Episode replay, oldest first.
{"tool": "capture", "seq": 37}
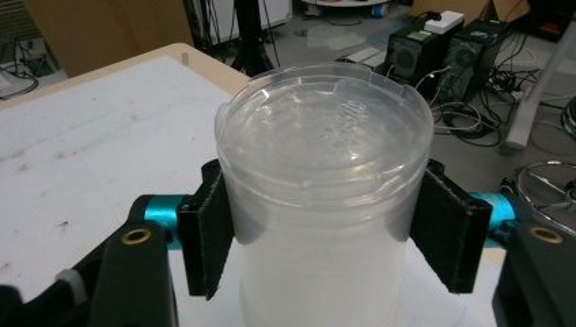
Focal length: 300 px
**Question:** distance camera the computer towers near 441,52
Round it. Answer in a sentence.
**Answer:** From the lens, the computer towers near 441,52 are about 136 centimetres away.

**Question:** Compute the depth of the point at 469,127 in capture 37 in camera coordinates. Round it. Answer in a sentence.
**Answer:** The camera's distance to the point at 469,127 in capture 37 comes out to 136 centimetres.

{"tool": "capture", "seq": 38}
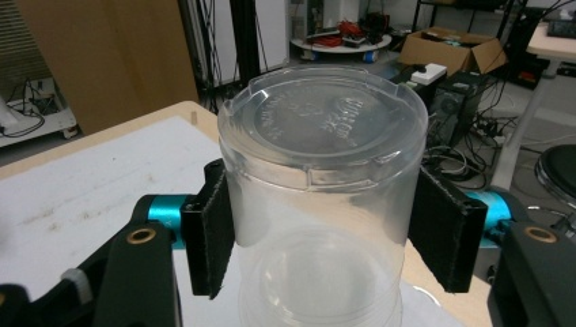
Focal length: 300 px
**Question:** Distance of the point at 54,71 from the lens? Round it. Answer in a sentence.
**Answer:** The estimated depth of the point at 54,71 from the camera is 151 centimetres.

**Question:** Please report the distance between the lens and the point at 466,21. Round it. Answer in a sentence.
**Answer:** The point at 466,21 has a depth from the camera of 257 centimetres.

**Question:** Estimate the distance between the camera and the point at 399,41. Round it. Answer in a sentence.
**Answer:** The range from the camera to the point at 399,41 is 281 centimetres.

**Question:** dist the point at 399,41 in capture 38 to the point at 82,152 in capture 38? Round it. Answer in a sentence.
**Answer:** Between the point at 399,41 in capture 38 and the point at 82,152 in capture 38, the distance is 293 centimetres.

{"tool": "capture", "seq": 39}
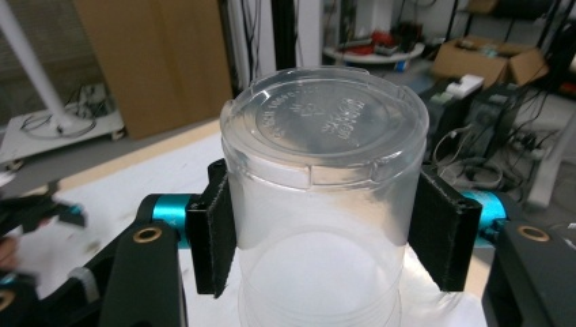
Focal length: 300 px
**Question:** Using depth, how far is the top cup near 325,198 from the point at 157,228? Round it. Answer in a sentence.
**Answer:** As the crow flies, the top cup near 325,198 to the point at 157,228 is 4 centimetres.

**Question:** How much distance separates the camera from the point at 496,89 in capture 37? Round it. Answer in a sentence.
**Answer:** Judging by eye, the point at 496,89 in capture 37 is 153 centimetres from the camera.

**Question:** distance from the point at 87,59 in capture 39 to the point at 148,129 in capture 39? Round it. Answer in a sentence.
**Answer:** The direct distance between the point at 87,59 in capture 39 and the point at 148,129 in capture 39 works out to 73 centimetres.

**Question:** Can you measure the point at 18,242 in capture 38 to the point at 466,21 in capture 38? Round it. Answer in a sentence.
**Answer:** The real-world distance between the point at 18,242 in capture 38 and the point at 466,21 in capture 38 is approximately 320 centimetres.

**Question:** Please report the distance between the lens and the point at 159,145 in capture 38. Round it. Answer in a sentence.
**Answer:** The point at 159,145 in capture 38 has a depth from the camera of 54 centimetres.

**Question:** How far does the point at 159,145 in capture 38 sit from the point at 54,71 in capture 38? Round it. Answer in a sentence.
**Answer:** Taking depth into account, the point at 54,71 in capture 38 and the point at 159,145 in capture 38 are 144 centimetres apart.

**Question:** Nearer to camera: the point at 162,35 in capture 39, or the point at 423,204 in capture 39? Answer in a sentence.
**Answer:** The point at 162,35 in capture 39 and the point at 423,204 in capture 39 differ in depth, and the closer of them is the point at 423,204 in capture 39.

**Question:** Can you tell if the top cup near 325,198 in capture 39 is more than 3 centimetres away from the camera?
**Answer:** yes

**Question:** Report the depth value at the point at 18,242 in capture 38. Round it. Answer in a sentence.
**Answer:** The camera sees the point at 18,242 in capture 38 at a depth of 37 centimetres.

